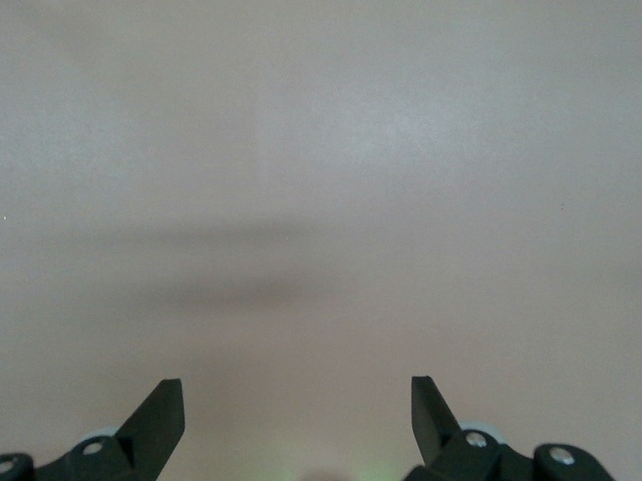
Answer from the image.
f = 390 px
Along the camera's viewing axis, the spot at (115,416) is 26.7 inches out.
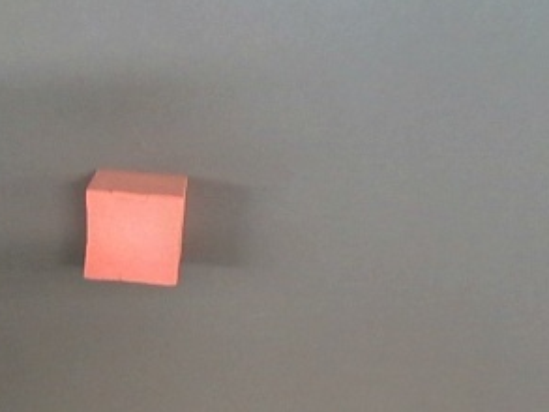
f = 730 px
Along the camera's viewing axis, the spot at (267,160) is 19.9 inches out.
